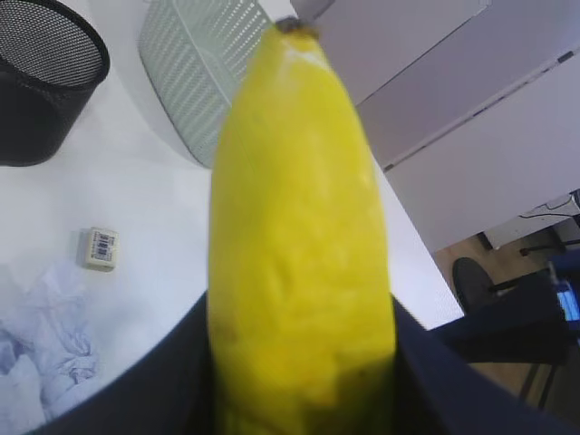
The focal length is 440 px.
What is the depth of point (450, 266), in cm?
225.8
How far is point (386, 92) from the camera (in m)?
1.955
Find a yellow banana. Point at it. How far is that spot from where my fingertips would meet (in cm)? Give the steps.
Where the fingertips would meet: pixel (298, 319), depth ≈ 12.0 cm
Yellow banana: pixel (301, 308), depth ≈ 7.8 cm
Forward = object depth - fingertip depth = 7.8 - 12.0 = -4.2 cm
Right of the fingertips ≈ 0.0 cm
Down from the fingertips ≈ -1.3 cm
Distance = √(forward² + right² + down²) = √((-4.2)² + 0.0² + (-1.3)²) = 4.4 cm
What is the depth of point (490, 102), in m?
1.609
